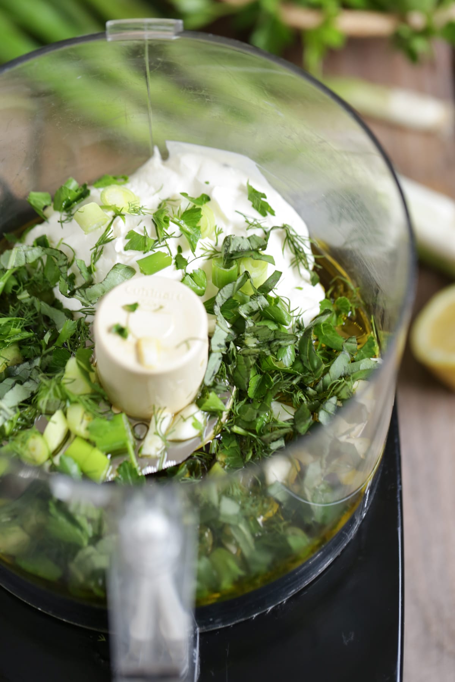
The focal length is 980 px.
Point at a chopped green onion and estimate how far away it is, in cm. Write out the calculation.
Location: (88, 459)
Endpoints: (72, 441), (105, 477)
Span in pixels = √((105 - 72)² + (477 - 441)²) = 49 px
Real span ≈ 1.7 cm
Distance = focal length × real span / span in pixels = 980 × 1.7 / 49 = 34.0 cm
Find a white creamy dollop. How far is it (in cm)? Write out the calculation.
Location: (224, 205)
Endpoints: (31, 230), (305, 228)
Span in pixels = √((305 - 31)² + (230 - 228)²) = 274 px
Real span ≈ 11.7 cm
Distance = focal length × real span / span in pixels = 980 × 11.7 / 274 = 41.8 cm
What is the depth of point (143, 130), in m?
0.464
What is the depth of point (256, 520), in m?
0.354
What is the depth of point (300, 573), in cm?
39.1
